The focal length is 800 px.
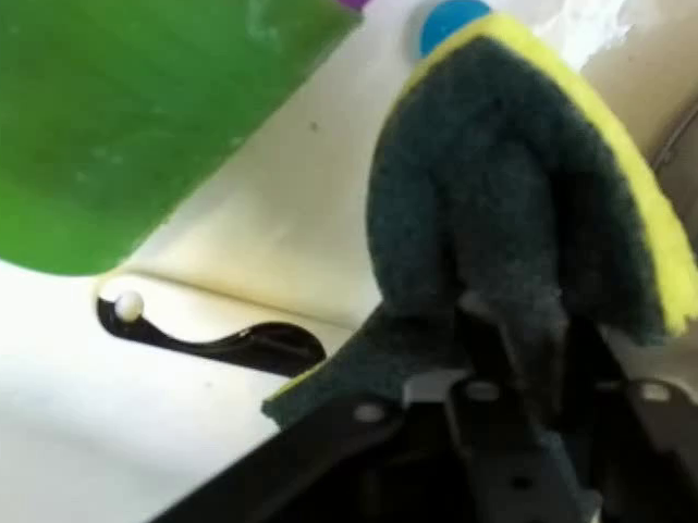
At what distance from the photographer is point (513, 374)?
0.137 meters

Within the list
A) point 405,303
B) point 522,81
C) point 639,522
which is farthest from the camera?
point 405,303

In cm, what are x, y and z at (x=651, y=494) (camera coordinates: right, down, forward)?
(4.1, 3.2, 10.6)

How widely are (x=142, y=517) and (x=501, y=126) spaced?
0.444 feet

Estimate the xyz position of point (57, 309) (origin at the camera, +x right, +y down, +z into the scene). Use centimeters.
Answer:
(-7.6, 1.3, 21.0)

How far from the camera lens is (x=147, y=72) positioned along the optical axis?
5.52 inches

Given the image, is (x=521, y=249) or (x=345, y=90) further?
(x=345, y=90)

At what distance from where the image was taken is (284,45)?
146 millimetres

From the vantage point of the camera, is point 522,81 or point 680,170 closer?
point 522,81

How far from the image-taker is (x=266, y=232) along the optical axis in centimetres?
22.0

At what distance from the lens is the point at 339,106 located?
212 mm

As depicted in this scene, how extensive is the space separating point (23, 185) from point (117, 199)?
0.017 meters

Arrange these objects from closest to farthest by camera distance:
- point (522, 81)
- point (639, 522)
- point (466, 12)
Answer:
1. point (639, 522)
2. point (522, 81)
3. point (466, 12)

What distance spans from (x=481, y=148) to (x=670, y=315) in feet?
0.145

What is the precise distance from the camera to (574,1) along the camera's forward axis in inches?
8.42

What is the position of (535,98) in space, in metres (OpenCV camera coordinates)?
(0.032, -0.028, 0.135)

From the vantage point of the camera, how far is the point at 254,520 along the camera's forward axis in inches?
3.76

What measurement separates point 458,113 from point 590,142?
2.4cm

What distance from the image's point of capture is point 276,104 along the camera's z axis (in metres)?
0.160

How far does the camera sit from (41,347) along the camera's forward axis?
0.684ft

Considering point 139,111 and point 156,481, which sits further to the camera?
point 156,481

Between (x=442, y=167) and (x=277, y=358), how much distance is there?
99 mm

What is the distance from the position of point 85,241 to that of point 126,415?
0.068 metres
